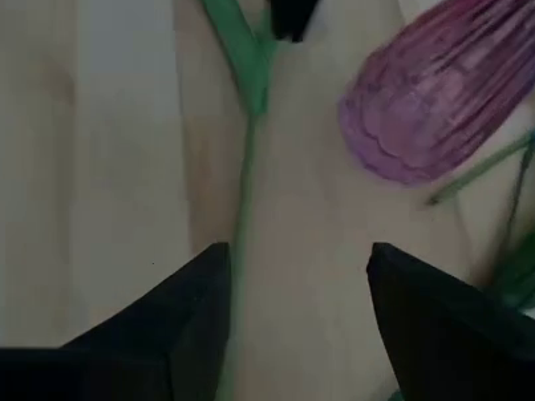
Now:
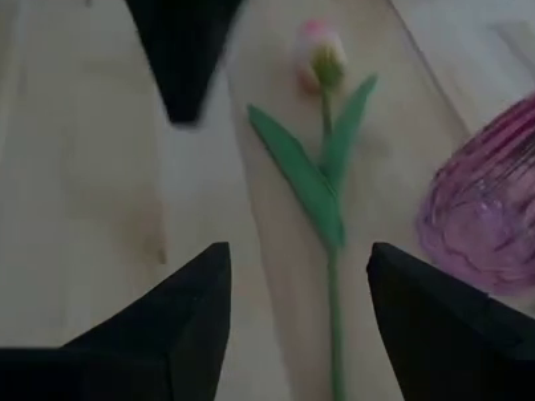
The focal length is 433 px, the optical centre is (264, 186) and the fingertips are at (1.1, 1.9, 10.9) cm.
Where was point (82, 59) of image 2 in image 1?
out of view
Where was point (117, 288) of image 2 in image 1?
[29, 136]
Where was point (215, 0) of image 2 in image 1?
out of view
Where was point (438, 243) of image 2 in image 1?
[357, 127]
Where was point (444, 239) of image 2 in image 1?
[362, 123]
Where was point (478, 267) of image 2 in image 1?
[387, 152]
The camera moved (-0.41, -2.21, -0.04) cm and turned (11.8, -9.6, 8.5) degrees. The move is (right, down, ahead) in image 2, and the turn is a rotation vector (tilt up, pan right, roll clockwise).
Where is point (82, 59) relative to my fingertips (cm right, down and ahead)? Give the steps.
In image 1: out of view, so can't triangulate
Depth by eye ≈ 27.7 cm
Right of the camera = (x - centre x) × depth / focal length = (82 - 264) × 27.7 / 433 = -11.6 cm
Down from the camera = (y - centre y) × depth / focal length = (59 - 186) × 27.7 / 433 = -8.1 cm
Offset = (right, down, depth) - fingertips = (-11.6, -8.1, 27.7) - (1.1, 1.9, 10.9) = (-12.7, -10.0, 16.8) cm
Would the fingertips close on that exact spot? no
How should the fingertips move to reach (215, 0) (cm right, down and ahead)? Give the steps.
In image 1: out of view, so can't triangulate
Depth by eye ≈ 15.1 cm
Right of the camera = (x - centre x) × depth / focal length = (215 - 264) × 15.1 / 433 = -1.7 cm
Down from the camera = (y - centre y) × depth / focal length = (0 - 186) × 15.1 / 433 = -6.5 cm
Offset = (right, down, depth) - fingertips = (-1.7, -6.5, 15.1) - (1.1, 1.9, 10.9) = (-2.8, -8.4, 4.2) cm
Would the fingertips close on that exact spot? no
